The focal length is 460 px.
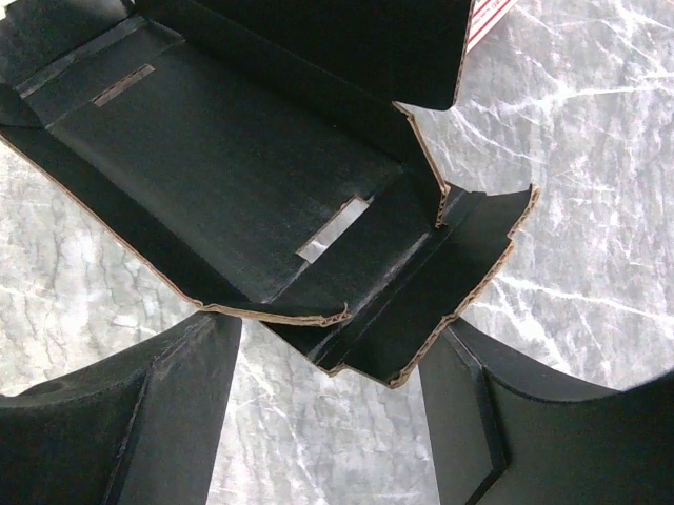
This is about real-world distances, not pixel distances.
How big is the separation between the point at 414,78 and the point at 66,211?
0.590ft

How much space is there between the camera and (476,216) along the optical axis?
139 mm

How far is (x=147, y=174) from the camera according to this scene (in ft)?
0.552

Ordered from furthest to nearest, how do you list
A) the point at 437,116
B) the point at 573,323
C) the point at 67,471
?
the point at 573,323 > the point at 437,116 > the point at 67,471

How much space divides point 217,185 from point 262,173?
0.017 metres

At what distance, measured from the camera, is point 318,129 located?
16.4 cm

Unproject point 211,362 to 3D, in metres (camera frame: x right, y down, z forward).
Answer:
(-0.032, 0.028, 0.118)

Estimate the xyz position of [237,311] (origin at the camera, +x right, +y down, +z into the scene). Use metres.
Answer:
(-0.027, 0.016, 0.125)

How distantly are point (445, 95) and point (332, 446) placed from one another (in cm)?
20.6

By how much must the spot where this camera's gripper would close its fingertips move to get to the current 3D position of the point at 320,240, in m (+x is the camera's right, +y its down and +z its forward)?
(-0.002, -0.022, 0.004)

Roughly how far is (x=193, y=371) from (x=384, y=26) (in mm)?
98

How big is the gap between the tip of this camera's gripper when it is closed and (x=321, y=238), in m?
0.023

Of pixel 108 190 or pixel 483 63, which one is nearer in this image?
pixel 108 190

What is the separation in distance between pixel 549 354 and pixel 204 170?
0.246 metres

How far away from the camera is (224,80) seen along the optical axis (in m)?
0.180

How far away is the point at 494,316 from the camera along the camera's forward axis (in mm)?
283

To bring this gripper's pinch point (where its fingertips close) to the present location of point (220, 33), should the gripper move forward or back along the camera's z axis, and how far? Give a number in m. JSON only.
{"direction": "forward", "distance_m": 0.019}

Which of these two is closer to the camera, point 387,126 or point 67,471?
point 67,471

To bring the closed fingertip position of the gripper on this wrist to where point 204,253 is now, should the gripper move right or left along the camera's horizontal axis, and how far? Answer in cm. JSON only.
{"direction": "left", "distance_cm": 4.1}

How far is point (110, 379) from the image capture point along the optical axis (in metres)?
0.081

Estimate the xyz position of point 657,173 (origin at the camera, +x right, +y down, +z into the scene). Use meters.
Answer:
(0.226, -0.056, 0.315)

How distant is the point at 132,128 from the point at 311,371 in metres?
0.152

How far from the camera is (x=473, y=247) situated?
13.0cm

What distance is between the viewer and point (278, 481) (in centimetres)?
25.1

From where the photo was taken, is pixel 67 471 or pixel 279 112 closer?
pixel 67 471

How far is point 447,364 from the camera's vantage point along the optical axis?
10.2cm

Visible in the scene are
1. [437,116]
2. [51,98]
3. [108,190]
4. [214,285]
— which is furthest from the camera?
[437,116]
